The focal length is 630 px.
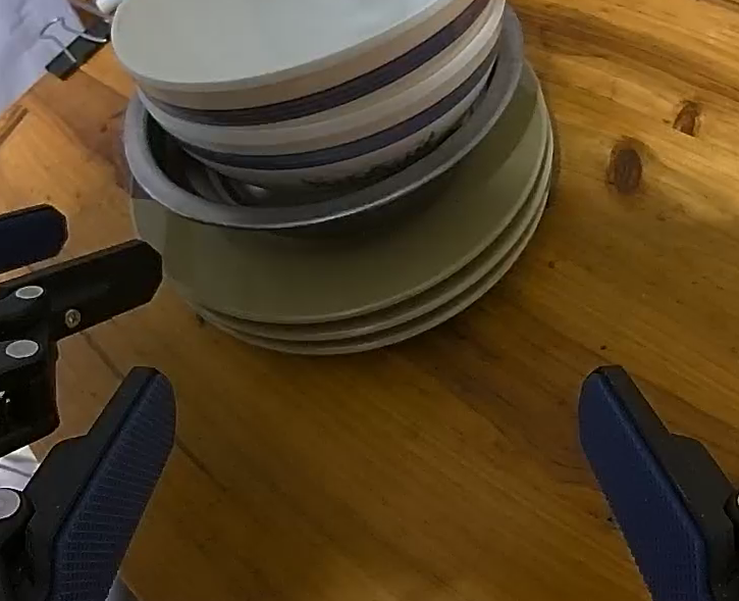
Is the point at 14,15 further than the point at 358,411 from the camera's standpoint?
Yes

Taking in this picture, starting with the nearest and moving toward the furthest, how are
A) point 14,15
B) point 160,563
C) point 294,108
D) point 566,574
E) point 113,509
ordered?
point 113,509
point 294,108
point 566,574
point 160,563
point 14,15

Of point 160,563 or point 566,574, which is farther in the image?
point 160,563

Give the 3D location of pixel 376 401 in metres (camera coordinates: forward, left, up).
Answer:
(0.193, -0.002, -0.031)

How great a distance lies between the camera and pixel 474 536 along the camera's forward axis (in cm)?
16.6

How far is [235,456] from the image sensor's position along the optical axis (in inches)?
7.60

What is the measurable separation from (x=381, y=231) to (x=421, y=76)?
0.180ft

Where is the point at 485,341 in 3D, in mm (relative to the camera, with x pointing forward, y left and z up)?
(194, -36, -13)

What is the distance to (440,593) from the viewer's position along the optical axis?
0.523 feet

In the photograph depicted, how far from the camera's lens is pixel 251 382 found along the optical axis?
0.21 m

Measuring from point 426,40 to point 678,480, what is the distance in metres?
0.10

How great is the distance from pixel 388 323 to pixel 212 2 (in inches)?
4.42

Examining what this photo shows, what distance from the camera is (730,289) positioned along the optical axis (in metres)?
0.18

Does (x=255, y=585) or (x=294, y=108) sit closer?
(x=294, y=108)

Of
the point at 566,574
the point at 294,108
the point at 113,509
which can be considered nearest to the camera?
the point at 113,509

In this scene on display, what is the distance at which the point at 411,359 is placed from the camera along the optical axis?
197mm

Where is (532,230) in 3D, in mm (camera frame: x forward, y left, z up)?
(191, -51, 21)

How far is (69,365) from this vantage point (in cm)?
22.5

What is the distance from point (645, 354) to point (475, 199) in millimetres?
71

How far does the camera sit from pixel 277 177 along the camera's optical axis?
0.15m

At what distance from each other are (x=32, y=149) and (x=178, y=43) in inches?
7.70

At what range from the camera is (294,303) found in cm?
17.6
